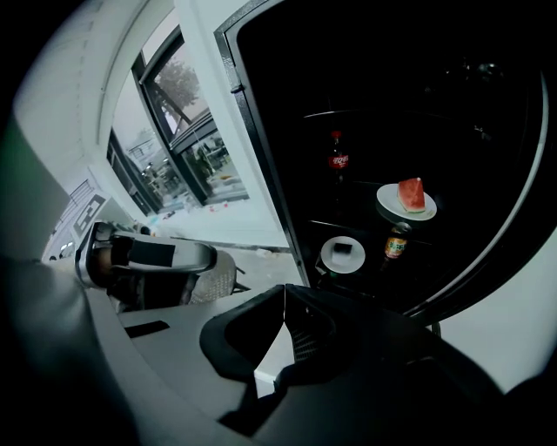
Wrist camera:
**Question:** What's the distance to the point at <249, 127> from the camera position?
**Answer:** 16.3 cm

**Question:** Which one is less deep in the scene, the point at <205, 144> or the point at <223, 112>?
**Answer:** The point at <223, 112>

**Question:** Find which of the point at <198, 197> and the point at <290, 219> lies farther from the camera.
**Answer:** The point at <198, 197>

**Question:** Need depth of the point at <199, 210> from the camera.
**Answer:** 133.2 cm

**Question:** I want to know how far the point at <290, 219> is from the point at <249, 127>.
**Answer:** 17.7 cm

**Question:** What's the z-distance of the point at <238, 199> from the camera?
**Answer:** 117.4 cm

